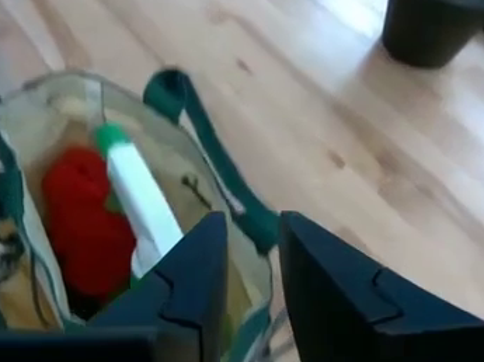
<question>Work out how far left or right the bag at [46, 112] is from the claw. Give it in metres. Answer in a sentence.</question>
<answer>The side-to-side move that centers the gripper on the bag at [46, 112] is 0.116 m left.</answer>
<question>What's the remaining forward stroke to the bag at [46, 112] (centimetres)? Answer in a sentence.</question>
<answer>The along-axis distance from the fingertips to the bag at [46, 112] works out to 17.7 cm.</answer>
